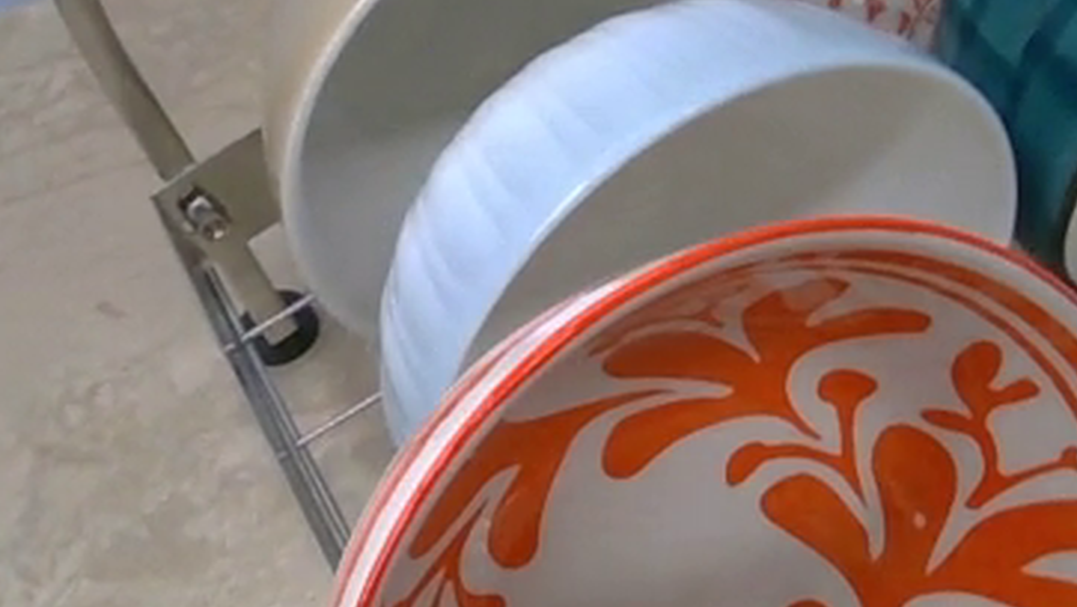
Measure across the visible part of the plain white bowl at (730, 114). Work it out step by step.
Actual size ≈ 9.3 cm
Edges: (395, 266), (959, 77)
Size in pixels = sqrt((959 - 395)^2 + (266 - 77)^2) = 595 px
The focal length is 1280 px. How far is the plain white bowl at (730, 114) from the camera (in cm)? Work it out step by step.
Distance from the camera = focal length * actual size / size in pixels = 1280 * 9.3 / 595 = 20.0 cm
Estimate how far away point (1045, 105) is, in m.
0.215
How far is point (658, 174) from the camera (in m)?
0.187
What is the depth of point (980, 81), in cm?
22.8
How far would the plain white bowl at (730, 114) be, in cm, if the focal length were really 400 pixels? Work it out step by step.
Distance from the camera = focal length * actual size / size in pixels = 400 * 9.3 / 595 = 6.3 cm
